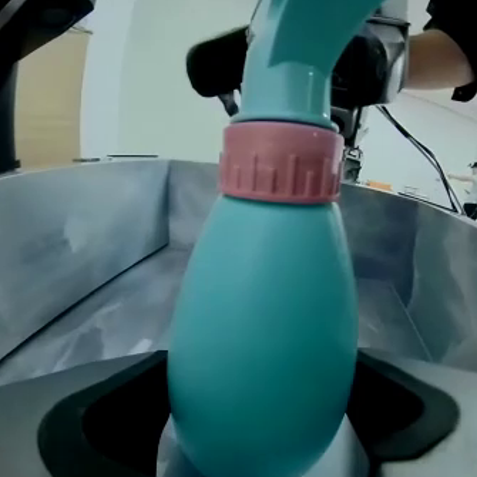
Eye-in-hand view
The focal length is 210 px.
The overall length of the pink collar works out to 42 millimeters.
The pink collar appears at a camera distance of 65 millimeters.
